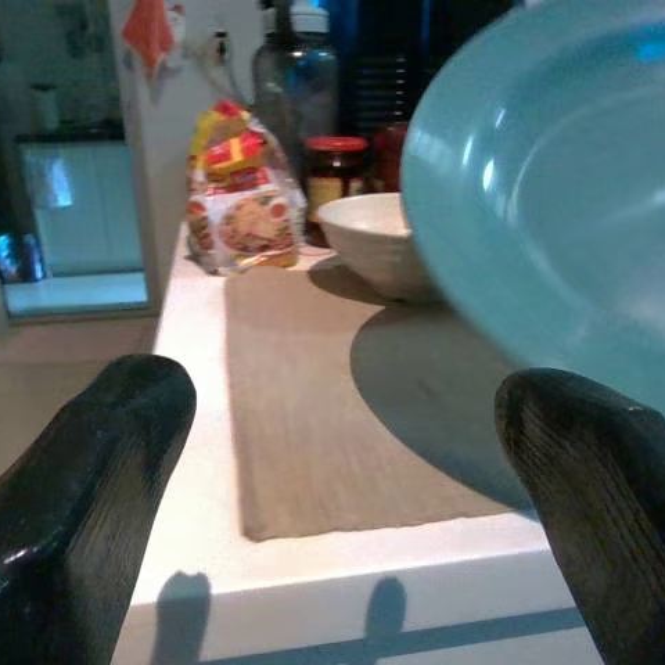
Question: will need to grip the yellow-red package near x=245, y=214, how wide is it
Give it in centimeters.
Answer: 9.9 cm, roughly.

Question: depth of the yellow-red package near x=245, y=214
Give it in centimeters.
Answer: The depth is 48.9 cm.

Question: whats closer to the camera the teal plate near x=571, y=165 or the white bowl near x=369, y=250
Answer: The closer one is the teal plate.

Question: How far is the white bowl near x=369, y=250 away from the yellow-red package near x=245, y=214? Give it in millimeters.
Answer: Close to 147 mm.

